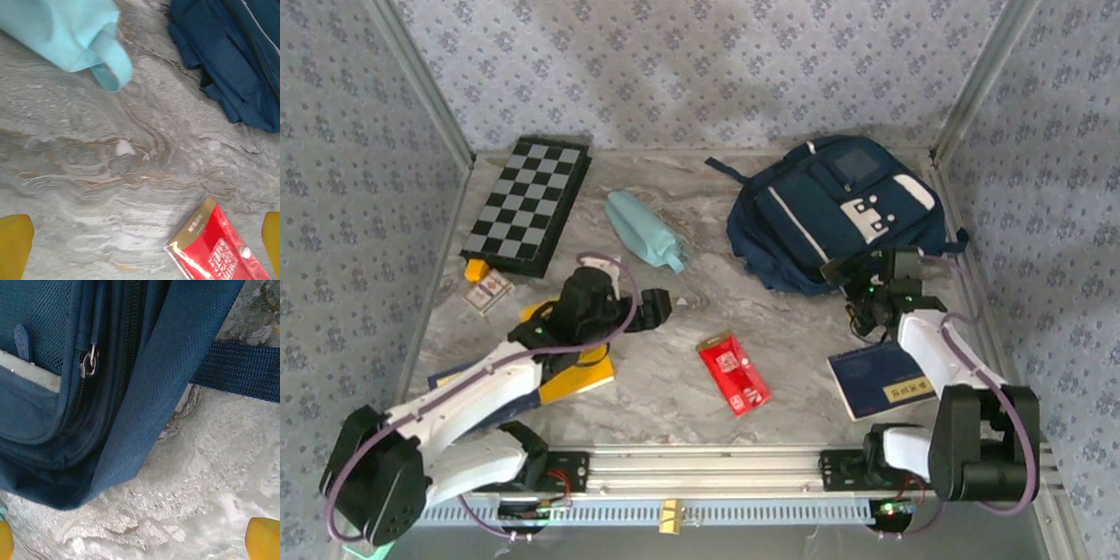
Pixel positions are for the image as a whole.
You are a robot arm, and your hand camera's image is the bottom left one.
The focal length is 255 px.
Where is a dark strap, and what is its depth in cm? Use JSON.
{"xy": [269, 374], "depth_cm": 11.6}
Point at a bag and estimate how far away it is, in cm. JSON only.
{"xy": [16, 377], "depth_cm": 15.1}
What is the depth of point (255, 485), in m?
0.133
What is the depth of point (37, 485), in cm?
16.5
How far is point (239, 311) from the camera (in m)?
0.121
